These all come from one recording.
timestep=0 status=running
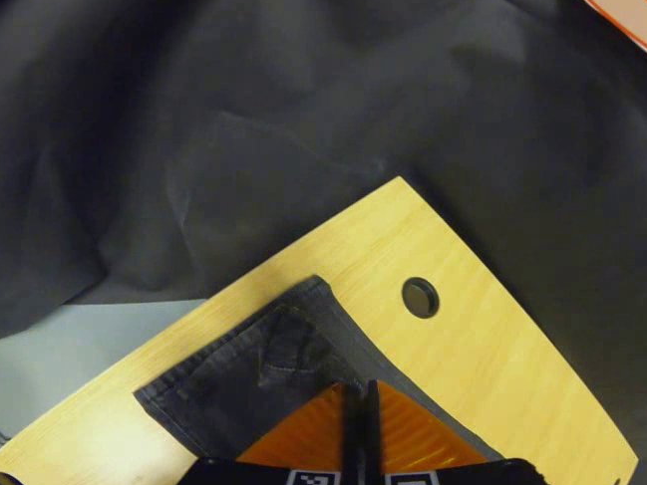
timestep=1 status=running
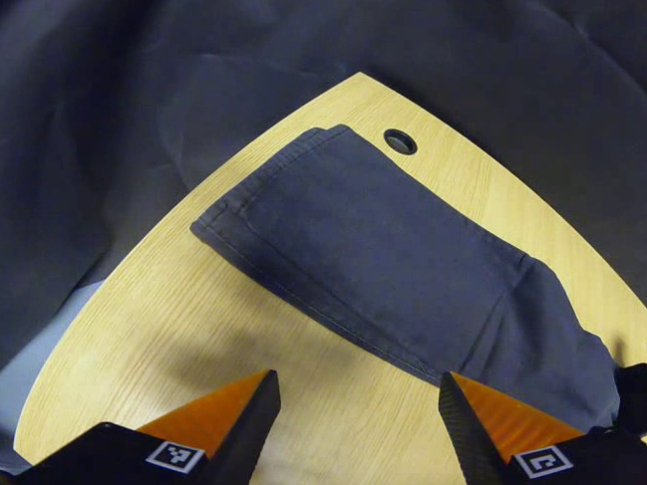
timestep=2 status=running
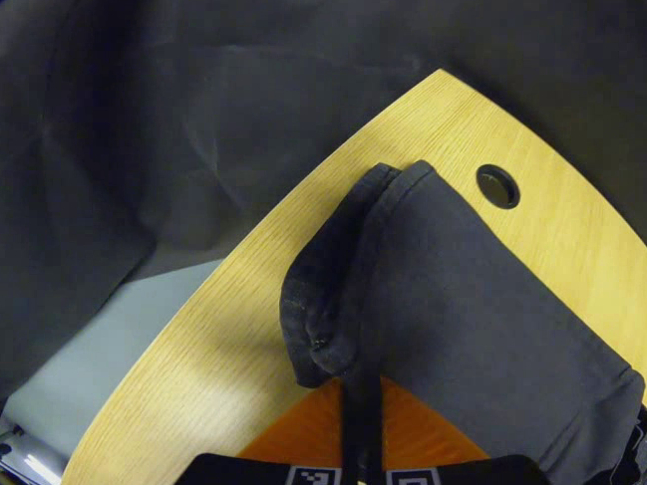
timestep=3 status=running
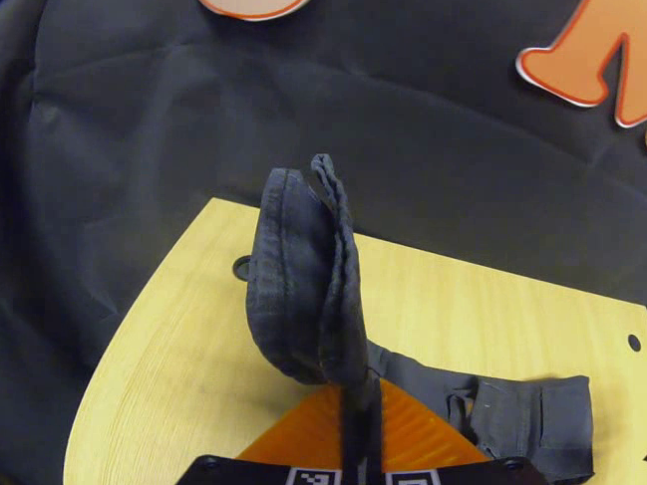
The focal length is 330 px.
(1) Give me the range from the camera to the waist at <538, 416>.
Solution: Its depth is about 30.8cm.
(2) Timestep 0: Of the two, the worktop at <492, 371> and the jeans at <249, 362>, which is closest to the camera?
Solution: the jeans
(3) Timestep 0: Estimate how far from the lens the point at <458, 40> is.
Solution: Roughly 26.2cm from the viewpoint.
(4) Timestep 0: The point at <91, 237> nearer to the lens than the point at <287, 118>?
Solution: nope
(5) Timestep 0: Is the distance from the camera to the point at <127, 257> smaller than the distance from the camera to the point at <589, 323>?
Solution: nope
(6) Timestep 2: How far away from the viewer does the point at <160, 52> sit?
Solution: I'd say 32.4cm.
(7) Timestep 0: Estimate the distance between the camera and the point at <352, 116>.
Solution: 39.7cm or so.
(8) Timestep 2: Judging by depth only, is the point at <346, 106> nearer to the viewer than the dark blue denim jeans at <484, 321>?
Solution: nope
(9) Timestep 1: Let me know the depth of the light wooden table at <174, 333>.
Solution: It's about 23.3cm away.
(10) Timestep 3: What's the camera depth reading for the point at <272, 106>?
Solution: Depth: 43.2cm.
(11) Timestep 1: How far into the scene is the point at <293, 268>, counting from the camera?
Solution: Its depth is about 29.0cm.
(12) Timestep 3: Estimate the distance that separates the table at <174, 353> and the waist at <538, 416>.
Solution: The distance is about 51.6cm.
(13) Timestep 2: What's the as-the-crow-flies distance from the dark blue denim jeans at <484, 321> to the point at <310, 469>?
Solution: My estimate is 19.0cm.
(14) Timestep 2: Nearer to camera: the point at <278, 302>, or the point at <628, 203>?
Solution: The point at <278, 302>, by the look of it.
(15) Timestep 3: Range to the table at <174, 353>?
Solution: I'd estimate 37.5cm.
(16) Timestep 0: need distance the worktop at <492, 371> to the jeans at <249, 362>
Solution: They're about 28.2cm apart.
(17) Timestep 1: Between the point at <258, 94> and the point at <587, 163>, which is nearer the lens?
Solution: Should be the point at <587, 163>.
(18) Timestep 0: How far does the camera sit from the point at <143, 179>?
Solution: Around 49.6cm.
